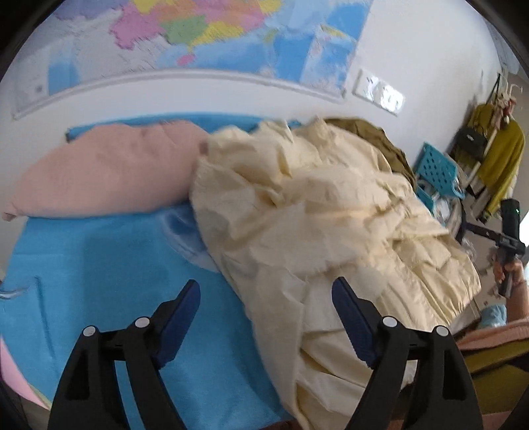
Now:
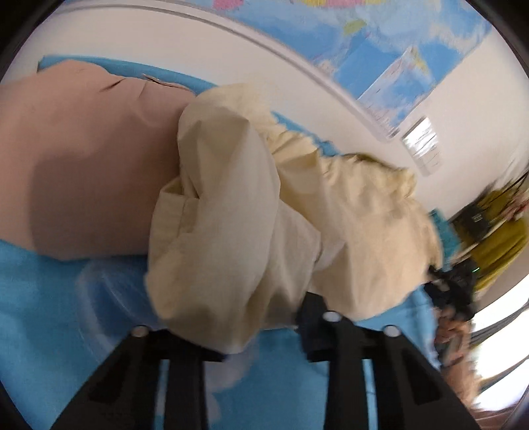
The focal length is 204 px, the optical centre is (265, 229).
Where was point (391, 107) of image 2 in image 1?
[329, 75]
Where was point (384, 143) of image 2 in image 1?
[341, 103]
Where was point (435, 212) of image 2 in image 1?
[424, 147]
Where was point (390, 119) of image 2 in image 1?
[333, 84]
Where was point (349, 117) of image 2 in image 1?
[301, 97]
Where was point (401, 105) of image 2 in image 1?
[336, 70]
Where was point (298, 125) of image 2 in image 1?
[267, 117]
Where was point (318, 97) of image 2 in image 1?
[272, 93]
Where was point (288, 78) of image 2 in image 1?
[247, 90]
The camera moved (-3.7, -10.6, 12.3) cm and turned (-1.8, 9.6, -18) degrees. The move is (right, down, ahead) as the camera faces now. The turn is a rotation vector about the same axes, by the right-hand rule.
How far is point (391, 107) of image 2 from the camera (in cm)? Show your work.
Match in image 1: (329, 75)
Lens distortion: too large to triangulate
Depth by eye ≈ 29.7 cm
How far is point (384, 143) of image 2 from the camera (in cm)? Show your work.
Match in image 1: (341, 103)
Lens distortion: too large to triangulate
Depth by eye ≈ 37.7 cm
